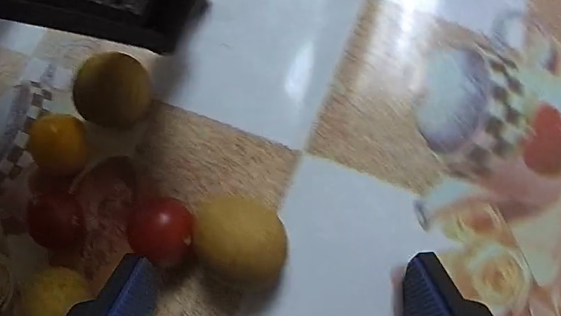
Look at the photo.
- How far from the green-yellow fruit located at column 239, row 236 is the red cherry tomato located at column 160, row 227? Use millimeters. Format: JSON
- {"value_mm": 24}
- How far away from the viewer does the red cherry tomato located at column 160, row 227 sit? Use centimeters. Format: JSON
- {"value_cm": 12}
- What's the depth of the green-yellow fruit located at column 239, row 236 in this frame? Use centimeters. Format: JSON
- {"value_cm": 11}
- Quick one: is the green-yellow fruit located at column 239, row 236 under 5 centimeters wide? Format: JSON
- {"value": true}
